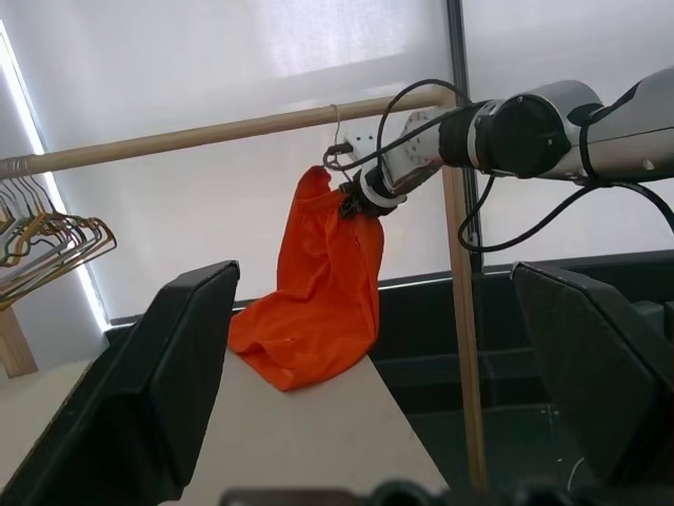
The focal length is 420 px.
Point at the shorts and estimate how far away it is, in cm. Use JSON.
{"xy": [316, 290], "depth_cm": 67.0}
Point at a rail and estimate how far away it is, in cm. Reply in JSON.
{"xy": [211, 133], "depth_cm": 66.6}
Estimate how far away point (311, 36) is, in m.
1.088
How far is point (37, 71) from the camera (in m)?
1.106
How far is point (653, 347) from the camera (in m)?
0.067
